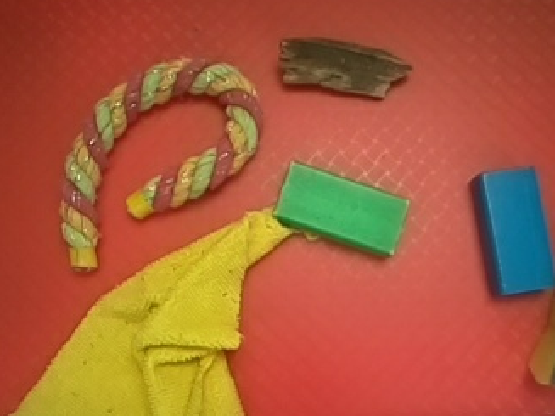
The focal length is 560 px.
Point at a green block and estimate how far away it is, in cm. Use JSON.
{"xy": [340, 206], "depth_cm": 25.7}
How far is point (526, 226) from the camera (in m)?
0.259
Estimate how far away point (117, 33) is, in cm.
28.1
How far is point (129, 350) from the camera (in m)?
0.264
